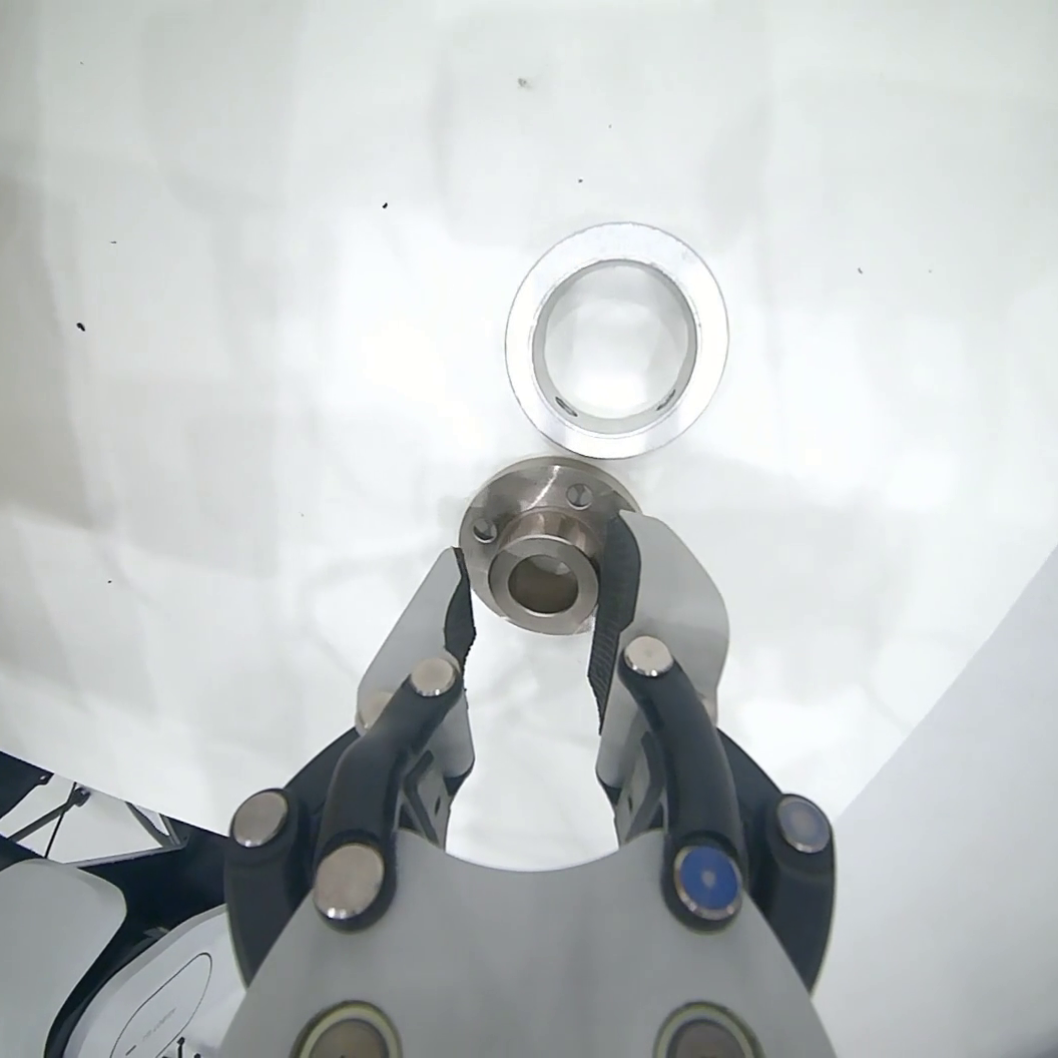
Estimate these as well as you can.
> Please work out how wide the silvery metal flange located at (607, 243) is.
5.0 centimetres.
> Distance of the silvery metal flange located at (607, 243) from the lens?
10.0 centimetres.
